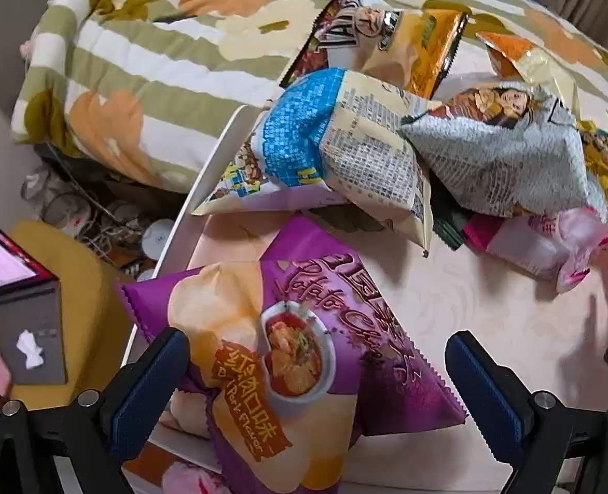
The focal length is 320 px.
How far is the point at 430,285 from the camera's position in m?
0.180

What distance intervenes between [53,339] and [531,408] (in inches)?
27.55

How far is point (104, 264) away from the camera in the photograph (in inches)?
21.99

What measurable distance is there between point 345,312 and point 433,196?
0.398ft

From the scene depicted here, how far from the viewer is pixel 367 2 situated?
7.14 inches

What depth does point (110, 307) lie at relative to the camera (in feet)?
1.757

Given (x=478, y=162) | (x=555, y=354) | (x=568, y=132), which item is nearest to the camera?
(x=568, y=132)

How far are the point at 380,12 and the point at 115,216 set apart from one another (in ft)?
3.100

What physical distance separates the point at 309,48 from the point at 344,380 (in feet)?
0.738

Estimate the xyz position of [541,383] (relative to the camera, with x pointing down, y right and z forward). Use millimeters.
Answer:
(91, 154, 152)

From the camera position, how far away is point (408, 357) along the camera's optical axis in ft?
0.331

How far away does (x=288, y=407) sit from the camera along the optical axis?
0.287 feet

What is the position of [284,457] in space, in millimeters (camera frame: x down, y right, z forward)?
(65, -7, 83)

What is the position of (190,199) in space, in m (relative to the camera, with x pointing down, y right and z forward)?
(-0.024, -0.059, 0.156)

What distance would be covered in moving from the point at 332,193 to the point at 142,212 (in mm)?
923

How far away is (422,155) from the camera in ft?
0.477

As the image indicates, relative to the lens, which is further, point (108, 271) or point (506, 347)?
point (108, 271)

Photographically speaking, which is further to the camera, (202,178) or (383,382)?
(202,178)

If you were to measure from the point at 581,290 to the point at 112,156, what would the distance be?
30.15 inches

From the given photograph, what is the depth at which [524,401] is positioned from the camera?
6.2 cm

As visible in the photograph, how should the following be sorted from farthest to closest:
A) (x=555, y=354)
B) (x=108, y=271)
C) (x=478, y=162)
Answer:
(x=108, y=271) > (x=555, y=354) > (x=478, y=162)

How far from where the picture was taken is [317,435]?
0.273ft

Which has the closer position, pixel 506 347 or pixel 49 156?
pixel 506 347
